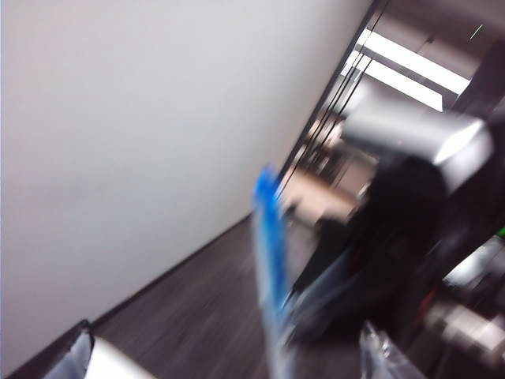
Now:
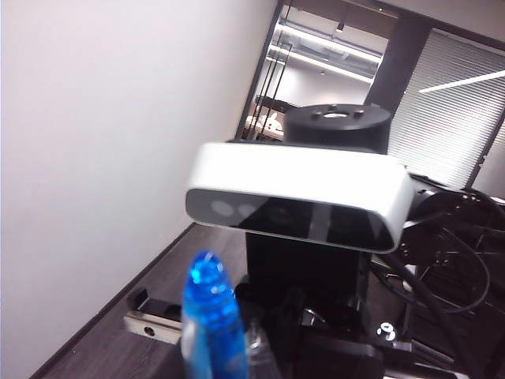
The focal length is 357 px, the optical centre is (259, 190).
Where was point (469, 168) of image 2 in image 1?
out of view
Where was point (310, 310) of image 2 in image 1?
moved
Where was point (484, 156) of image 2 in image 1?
out of view
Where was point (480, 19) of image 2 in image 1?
out of view
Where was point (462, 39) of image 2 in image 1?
out of view
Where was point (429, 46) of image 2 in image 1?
out of view
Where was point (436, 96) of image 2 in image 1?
out of view
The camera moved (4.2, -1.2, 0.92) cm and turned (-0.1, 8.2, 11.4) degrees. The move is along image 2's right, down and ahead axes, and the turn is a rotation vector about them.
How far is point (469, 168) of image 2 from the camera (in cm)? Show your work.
Same point in image 1: out of view, so can't triangulate
Estimated depth ≈ 238.0 cm
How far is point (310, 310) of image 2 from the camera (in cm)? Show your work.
Same point in image 1: it moved, so can't triangulate
Estimated depth ≈ 15.8 cm
